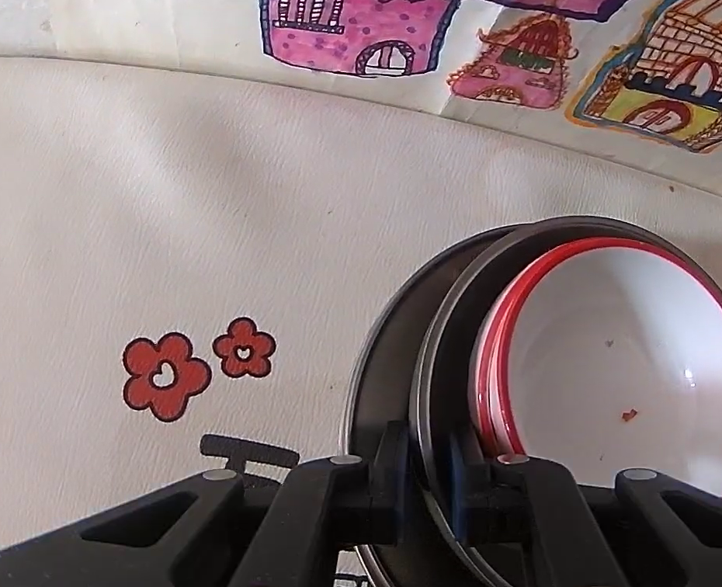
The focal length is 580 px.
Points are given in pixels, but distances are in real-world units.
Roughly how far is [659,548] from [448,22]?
198 millimetres

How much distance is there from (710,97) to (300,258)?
0.627 feet

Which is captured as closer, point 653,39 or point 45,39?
point 653,39

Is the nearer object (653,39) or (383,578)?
(383,578)

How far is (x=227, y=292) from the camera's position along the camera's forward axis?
21.1cm

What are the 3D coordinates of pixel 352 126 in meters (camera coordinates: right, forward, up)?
(-0.005, 0.243, 0.071)

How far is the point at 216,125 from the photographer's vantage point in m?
0.233

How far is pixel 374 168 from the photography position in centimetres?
23.9

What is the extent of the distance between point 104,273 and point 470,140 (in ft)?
0.539

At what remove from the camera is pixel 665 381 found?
0.164m

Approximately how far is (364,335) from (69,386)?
11.1 cm

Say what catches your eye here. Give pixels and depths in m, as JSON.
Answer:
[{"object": "white cloth", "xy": [114, 243], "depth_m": 0.210}, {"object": "dark plate", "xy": [463, 352], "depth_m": 0.143}]

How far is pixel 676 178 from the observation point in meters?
0.259

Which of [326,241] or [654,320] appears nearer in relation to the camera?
[654,320]

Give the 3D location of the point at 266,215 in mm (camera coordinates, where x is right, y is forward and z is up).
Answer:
(-37, 224, 30)

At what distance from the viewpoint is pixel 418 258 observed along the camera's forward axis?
228mm

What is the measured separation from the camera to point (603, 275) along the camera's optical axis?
15.9 cm

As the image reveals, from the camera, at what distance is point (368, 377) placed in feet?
0.538
